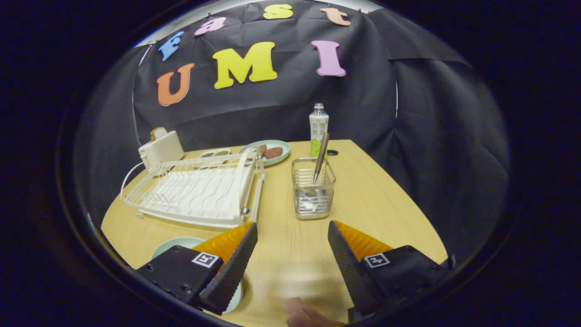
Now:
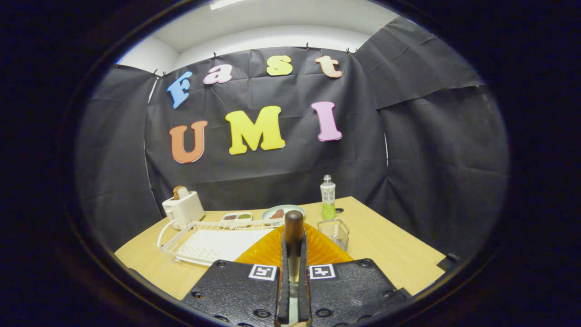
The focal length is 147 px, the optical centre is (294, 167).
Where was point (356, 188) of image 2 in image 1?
[357, 132]
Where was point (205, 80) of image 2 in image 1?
[196, 32]
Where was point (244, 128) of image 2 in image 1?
[232, 63]
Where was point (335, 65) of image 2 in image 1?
[343, 16]
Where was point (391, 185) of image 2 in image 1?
[397, 139]
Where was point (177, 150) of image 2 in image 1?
[163, 94]
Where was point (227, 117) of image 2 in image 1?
[214, 55]
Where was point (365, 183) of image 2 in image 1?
[368, 129]
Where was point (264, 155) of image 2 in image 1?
[253, 87]
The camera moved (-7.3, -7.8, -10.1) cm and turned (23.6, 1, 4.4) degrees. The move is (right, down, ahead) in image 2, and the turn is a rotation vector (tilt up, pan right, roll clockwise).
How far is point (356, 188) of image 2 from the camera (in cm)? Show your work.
In image 1: (357, 132)
Lens distortion: too large to triangulate
Estimated depth ≈ 88.9 cm
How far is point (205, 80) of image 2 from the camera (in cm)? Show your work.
In image 1: (196, 32)
Lens distortion: too large to triangulate
Estimated depth ≈ 69.2 cm
